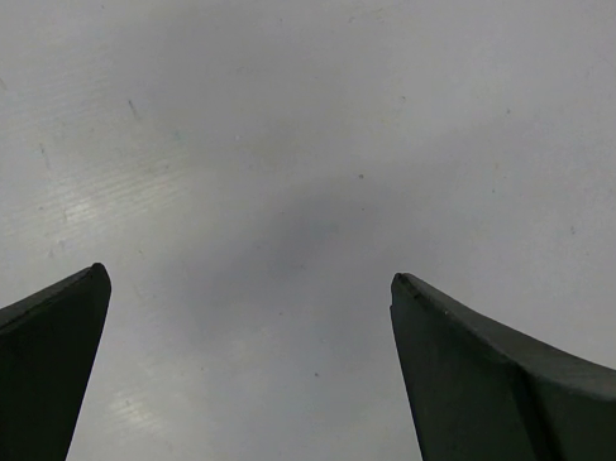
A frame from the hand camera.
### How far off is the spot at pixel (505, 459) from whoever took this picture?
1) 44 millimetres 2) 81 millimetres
2) 81 millimetres

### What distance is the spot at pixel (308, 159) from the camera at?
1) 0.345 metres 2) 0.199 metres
1) 0.345 metres

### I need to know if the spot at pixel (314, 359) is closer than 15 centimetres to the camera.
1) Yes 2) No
2) No

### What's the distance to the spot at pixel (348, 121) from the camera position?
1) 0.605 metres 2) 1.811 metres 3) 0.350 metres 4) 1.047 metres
3) 0.350 metres

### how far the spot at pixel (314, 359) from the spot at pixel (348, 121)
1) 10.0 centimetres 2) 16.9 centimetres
2) 16.9 centimetres

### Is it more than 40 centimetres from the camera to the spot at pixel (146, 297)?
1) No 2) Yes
1) No

